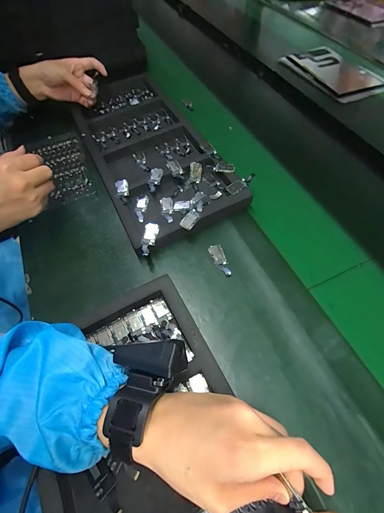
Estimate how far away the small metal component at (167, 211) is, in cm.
45.6
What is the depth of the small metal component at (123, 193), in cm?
45.6
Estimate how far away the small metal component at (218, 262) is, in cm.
41.1
